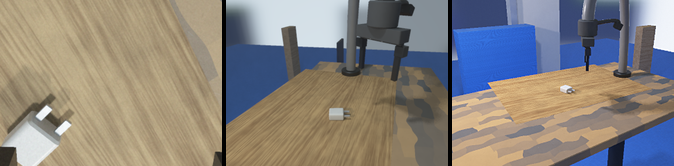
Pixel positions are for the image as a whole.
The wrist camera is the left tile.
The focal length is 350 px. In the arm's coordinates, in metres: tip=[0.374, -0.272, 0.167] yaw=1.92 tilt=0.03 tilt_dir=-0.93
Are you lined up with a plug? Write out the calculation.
Plug: pixel (35, 137)
Going straight down, the gripper lands at: (114, 56)
Gap right in the picture ≈ -0.065 m
Gap up in the picture ≈ -0.069 m
Picture right, in the arm's axes = (cos(yaw), sin(yaw)) = (cos(1.92), sin(1.92)) = (-0.342, 0.940)
Picture up, in the arm's axes = (-sin(yaw), cos(yaw)) = (-0.940, -0.342)
Move = gap right × picture right + gap up × picture up = -0.065 × (-0.342, 0.940) + (-0.069) × (-0.940, -0.342) = (0.087, -0.038) m
Target = tip + move = (0.374, -0.272) + (0.087, -0.038) = (0.461, -0.310) m
Length of the move = √(0.087² + (-0.038)²) = 0.095 m
Lined up (within 0.02 m)? 0.095 ≥ 0.02, so no
